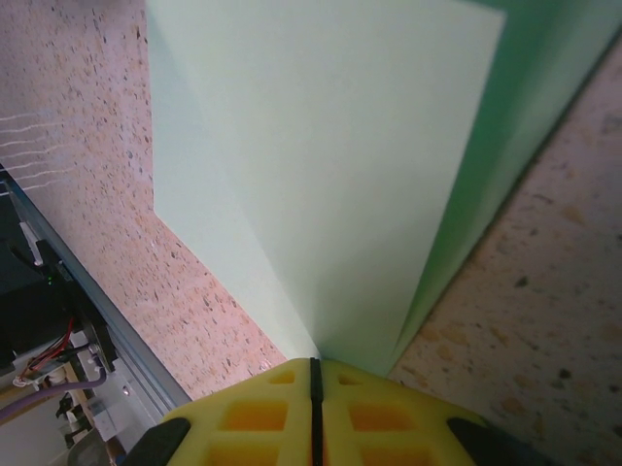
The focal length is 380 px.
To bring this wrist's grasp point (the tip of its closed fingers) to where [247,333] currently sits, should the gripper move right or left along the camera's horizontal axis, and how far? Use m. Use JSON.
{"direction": "left", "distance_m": 0.022}

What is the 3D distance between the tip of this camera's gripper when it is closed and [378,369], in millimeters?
20

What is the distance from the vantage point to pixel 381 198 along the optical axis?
62mm

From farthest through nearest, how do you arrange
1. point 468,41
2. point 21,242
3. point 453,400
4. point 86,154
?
point 21,242
point 86,154
point 453,400
point 468,41

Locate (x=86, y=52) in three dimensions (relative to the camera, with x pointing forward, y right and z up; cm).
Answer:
(13.5, -8.1, 6.6)

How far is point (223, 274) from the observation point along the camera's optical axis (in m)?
0.118

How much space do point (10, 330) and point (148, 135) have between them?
0.349 metres

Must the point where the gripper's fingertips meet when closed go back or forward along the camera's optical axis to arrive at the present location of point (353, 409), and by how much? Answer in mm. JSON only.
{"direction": "back", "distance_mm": 25}

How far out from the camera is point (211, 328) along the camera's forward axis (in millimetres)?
142

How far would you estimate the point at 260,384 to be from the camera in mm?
75

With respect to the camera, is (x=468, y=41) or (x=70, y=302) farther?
(x=70, y=302)

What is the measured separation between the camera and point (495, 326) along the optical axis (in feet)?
0.181

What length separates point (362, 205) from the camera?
0.216 ft

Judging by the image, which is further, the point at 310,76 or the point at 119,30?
the point at 119,30

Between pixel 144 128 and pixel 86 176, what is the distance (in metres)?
0.101

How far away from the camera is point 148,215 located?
5.86 inches

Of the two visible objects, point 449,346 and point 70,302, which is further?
point 70,302

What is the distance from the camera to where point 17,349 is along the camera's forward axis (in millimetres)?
358

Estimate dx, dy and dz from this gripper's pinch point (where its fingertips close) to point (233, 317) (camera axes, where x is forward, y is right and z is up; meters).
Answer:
(0.030, -0.027, 0.008)

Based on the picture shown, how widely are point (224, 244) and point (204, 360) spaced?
7.7 cm

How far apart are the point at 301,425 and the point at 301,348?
0.125 ft

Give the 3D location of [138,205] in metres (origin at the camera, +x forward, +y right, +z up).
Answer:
(0.153, -0.070, 0.013)

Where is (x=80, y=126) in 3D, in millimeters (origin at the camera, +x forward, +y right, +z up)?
(175, -108, 51)

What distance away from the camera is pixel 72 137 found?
192mm

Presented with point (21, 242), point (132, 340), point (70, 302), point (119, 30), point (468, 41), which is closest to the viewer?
point (468, 41)

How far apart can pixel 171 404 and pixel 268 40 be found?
24.9cm

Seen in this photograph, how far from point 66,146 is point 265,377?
19.7 cm
